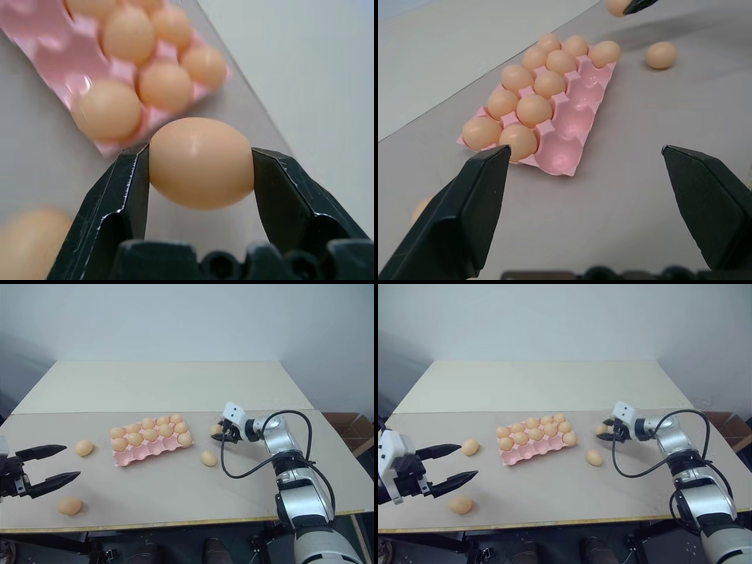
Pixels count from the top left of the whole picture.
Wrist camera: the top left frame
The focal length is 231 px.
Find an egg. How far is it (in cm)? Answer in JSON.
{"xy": [201, 161], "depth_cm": 8.9}
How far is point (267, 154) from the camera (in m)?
0.087
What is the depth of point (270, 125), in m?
0.228
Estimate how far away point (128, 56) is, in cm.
17.3
